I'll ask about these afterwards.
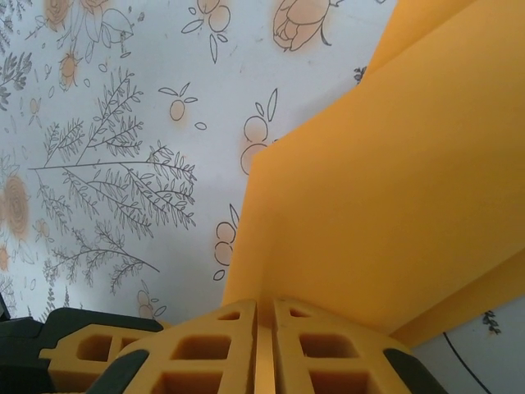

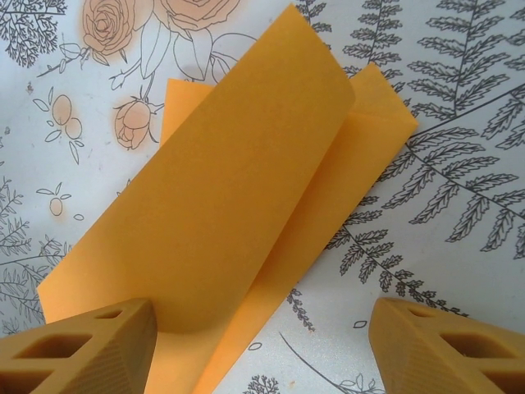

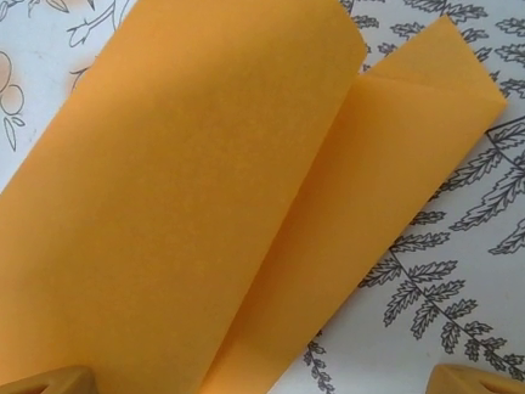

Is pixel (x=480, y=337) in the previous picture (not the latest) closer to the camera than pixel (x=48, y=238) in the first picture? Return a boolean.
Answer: True
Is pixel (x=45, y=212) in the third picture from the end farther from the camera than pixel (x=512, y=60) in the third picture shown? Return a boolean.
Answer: True
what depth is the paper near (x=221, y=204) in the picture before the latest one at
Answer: 8.5cm.
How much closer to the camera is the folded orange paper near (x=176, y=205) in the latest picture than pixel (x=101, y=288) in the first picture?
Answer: 8.6cm.
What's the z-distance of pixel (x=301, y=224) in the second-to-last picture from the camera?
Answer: 9.3cm.
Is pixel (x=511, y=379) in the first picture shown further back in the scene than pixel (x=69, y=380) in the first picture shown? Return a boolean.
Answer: False
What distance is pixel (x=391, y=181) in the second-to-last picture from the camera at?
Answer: 8.7cm.
